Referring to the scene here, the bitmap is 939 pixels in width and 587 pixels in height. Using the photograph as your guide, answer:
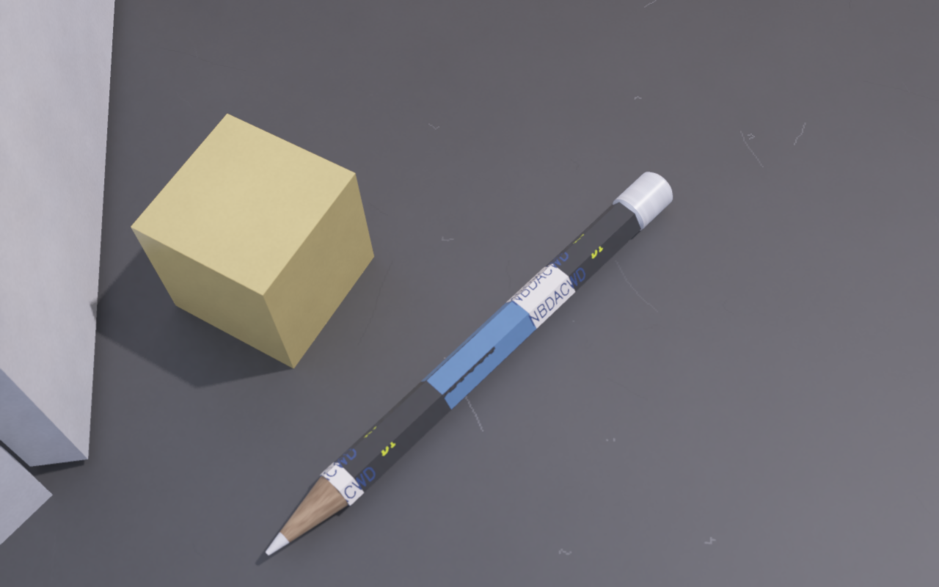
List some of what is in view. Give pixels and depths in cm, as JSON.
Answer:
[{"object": "pencil", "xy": [477, 356], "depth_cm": 26.5}]

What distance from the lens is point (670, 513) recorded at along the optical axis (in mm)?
254

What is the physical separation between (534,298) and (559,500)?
5.0 cm

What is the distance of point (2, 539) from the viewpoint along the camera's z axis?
0.842 feet

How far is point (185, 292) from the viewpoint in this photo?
0.273 m

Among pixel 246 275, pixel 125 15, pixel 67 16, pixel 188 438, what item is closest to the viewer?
pixel 246 275

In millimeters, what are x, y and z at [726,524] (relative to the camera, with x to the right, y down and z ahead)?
(60, 54, 252)

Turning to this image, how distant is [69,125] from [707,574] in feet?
0.635

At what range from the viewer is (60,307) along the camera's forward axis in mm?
258

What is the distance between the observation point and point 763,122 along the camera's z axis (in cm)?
30.9

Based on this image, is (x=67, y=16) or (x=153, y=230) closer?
(x=153, y=230)

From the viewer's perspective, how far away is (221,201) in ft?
0.842

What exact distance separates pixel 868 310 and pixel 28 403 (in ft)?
0.666

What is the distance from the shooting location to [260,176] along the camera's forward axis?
0.852 ft

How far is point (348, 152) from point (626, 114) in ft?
0.264

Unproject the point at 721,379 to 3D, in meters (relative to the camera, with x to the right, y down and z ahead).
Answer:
(0.063, 0.021, 0.270)

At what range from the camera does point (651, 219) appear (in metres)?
0.289
